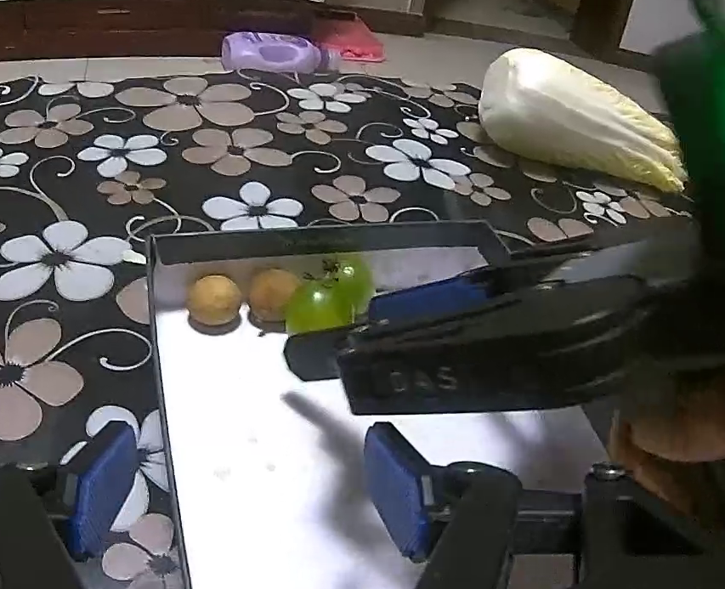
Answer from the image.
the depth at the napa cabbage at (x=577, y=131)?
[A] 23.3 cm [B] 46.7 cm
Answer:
B
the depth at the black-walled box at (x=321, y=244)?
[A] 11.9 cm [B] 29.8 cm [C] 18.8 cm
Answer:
B
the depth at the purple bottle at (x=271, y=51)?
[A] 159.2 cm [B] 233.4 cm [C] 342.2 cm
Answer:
A
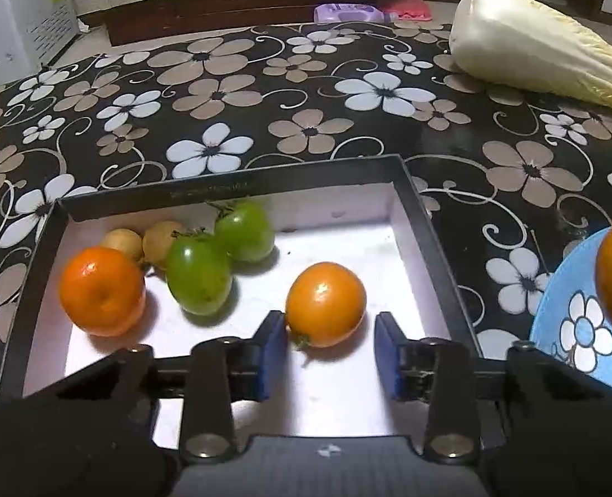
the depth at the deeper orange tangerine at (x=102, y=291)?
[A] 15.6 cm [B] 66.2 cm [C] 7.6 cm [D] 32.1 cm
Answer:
A
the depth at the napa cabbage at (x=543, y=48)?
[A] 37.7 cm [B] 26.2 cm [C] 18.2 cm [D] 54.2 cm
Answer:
B
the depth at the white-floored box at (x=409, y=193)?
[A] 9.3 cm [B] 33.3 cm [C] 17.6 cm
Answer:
C
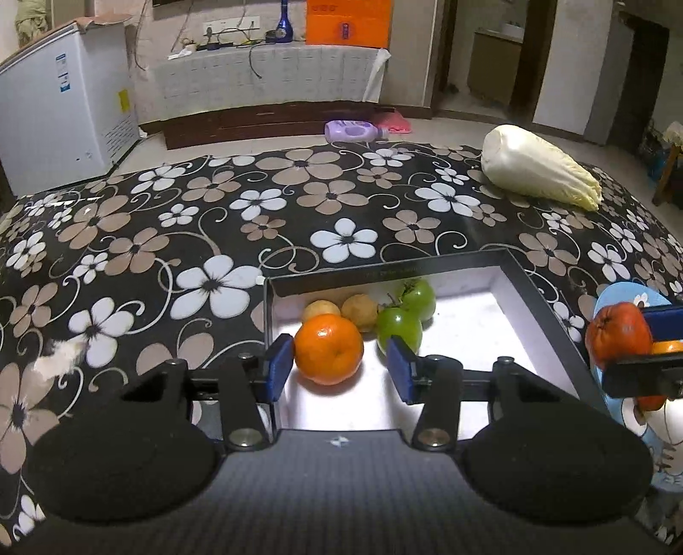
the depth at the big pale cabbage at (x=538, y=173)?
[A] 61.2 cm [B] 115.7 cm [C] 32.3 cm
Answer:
C
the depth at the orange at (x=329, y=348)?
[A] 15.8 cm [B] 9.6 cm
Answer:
A
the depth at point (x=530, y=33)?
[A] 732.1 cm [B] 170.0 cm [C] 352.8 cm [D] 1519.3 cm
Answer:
B
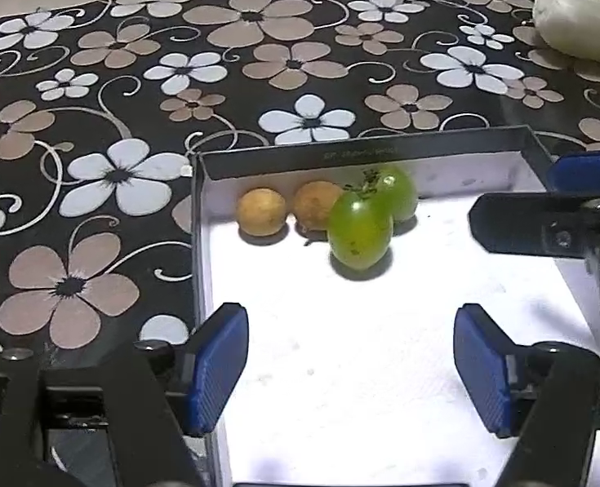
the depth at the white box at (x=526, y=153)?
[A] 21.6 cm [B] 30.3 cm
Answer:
B
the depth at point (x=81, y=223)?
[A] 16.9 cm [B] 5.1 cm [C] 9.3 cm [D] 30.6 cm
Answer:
D
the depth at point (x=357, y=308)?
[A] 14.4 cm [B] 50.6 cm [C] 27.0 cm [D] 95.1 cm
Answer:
C
